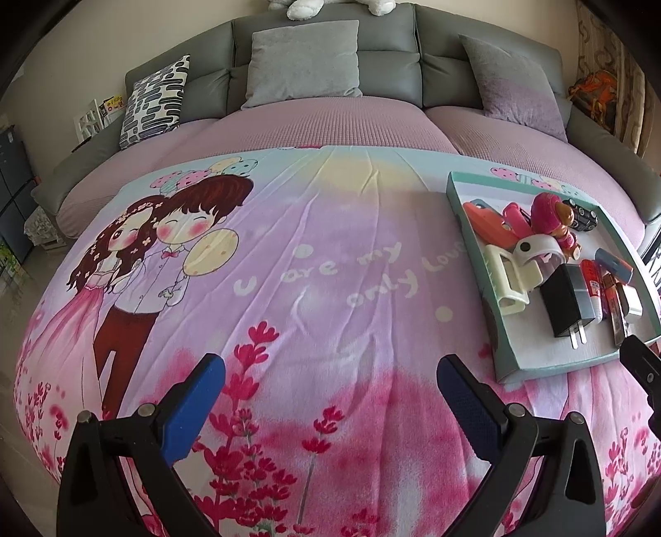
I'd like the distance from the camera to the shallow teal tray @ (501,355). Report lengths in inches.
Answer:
about 5.4 in
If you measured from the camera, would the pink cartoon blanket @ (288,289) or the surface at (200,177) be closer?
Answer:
the pink cartoon blanket @ (288,289)
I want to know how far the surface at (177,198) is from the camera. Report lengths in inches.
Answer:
about 12.2 in
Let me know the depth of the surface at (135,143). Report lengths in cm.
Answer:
about 74.5 cm
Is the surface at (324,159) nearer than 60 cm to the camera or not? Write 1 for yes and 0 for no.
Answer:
1
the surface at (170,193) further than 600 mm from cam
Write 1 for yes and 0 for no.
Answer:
0
